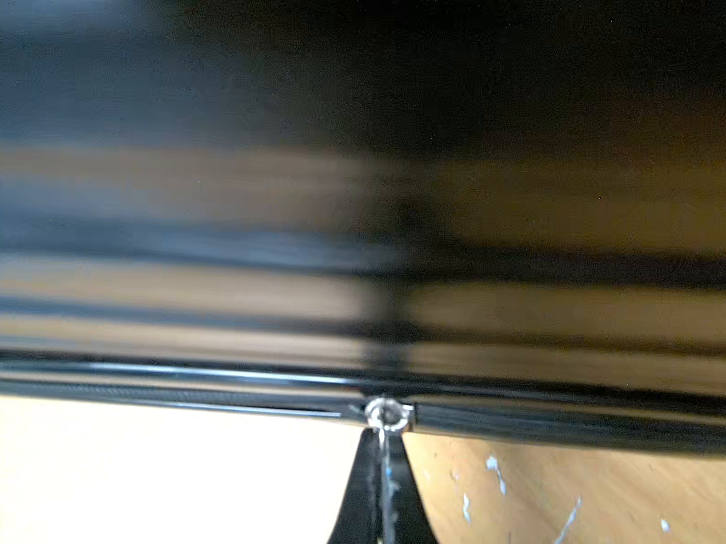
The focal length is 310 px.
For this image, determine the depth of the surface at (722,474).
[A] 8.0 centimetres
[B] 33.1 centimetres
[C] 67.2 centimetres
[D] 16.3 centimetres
D

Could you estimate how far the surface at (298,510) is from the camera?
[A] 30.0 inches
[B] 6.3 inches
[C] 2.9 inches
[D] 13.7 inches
B

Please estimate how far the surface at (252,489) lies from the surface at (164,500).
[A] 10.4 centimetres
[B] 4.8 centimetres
B

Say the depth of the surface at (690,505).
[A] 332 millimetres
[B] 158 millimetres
B

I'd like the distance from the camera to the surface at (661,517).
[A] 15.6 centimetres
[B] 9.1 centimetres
A

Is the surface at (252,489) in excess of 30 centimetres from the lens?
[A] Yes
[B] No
B

